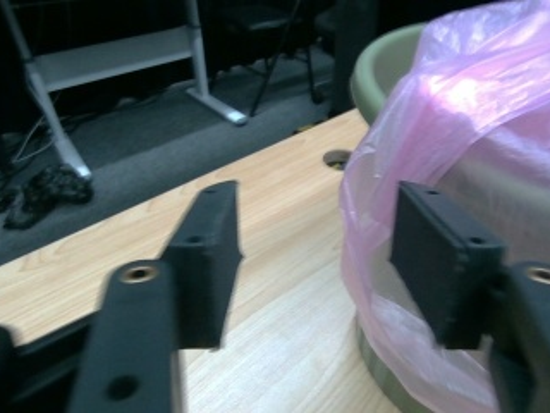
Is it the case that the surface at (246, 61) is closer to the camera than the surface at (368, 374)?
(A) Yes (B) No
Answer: (B)
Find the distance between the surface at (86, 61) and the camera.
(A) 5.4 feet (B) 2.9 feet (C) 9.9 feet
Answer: (A)
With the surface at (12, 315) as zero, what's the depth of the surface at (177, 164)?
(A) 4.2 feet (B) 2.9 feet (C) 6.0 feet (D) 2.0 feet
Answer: (A)
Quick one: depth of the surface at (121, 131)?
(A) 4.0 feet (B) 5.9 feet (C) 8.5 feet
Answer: (B)
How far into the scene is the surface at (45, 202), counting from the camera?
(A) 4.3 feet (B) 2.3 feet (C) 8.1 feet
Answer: (A)
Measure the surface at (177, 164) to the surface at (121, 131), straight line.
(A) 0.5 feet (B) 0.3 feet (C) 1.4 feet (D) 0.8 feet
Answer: (C)
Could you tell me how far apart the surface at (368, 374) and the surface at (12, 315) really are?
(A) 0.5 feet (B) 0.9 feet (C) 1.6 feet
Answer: (B)
